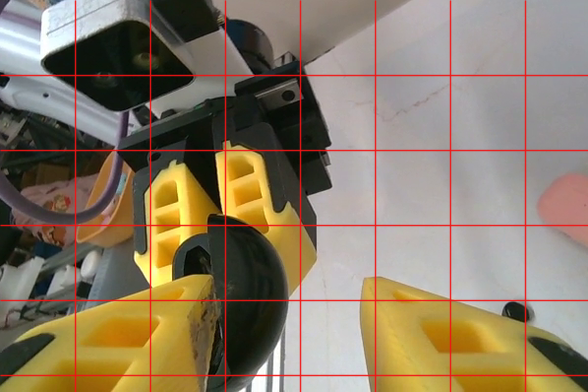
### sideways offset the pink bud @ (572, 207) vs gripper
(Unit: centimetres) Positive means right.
20.7

